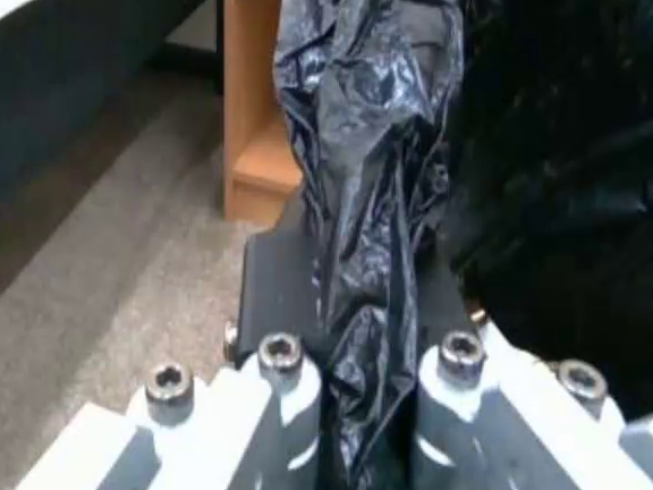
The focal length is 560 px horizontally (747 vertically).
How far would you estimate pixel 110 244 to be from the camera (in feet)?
2.518

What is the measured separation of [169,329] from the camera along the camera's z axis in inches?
26.54

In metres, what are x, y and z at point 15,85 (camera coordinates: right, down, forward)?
(-0.280, -0.107, 0.471)

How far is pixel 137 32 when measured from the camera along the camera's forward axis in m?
0.671

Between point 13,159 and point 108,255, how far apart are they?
0.267m

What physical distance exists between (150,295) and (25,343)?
0.504ft

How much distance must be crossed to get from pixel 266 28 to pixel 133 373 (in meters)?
0.419

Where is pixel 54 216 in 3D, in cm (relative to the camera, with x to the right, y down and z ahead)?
(-40.8, -3.2, 79.6)

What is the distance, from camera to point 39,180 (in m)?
0.849

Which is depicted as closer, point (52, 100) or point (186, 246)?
point (52, 100)

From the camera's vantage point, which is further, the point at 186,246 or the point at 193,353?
the point at 186,246

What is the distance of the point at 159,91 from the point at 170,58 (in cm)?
10.1

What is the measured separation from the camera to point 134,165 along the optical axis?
0.905m

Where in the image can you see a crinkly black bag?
(602,79)

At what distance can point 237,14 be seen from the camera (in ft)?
2.311

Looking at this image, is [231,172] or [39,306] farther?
[231,172]

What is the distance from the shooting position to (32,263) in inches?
28.41

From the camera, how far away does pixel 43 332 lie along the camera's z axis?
0.647 m
